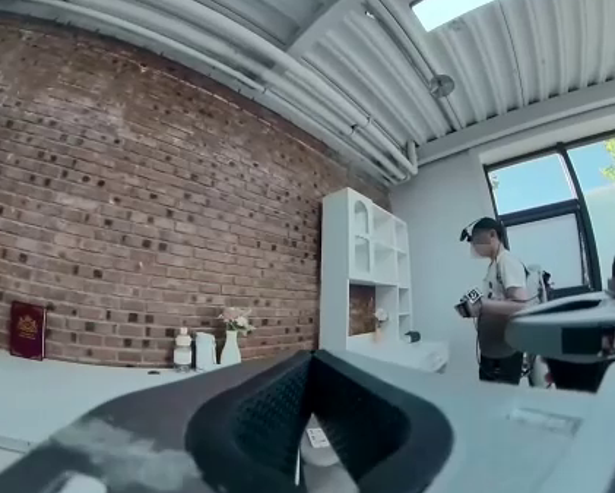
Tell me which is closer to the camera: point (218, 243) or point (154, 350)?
point (154, 350)

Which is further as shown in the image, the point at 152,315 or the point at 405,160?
the point at 405,160

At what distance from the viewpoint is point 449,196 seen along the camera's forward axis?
204.0 cm

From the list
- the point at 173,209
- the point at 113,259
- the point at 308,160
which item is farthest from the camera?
the point at 308,160

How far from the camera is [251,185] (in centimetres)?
134.1

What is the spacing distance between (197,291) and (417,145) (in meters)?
2.653

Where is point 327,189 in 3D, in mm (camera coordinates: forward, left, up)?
(1830, -176, 487)

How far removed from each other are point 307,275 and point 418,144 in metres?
2.052

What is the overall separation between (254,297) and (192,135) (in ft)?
3.362

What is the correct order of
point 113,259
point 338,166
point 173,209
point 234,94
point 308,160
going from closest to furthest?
1. point 113,259
2. point 173,209
3. point 234,94
4. point 308,160
5. point 338,166

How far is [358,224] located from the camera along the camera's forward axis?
1545 mm

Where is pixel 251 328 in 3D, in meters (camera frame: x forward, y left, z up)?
(1.052, 0.276, -0.412)

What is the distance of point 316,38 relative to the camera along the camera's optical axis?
3.553ft

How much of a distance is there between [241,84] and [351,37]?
0.883 meters

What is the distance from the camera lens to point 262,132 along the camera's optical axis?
1.456 meters

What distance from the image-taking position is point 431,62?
1270 mm

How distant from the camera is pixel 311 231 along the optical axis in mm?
1625

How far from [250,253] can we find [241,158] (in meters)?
0.615

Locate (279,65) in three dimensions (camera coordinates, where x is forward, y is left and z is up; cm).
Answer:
(112.4, 17.3, 113.3)

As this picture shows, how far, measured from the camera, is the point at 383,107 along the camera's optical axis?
183.2cm

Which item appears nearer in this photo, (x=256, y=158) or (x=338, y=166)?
(x=256, y=158)

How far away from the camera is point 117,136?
0.832 m

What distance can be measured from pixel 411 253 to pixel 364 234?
3.350ft
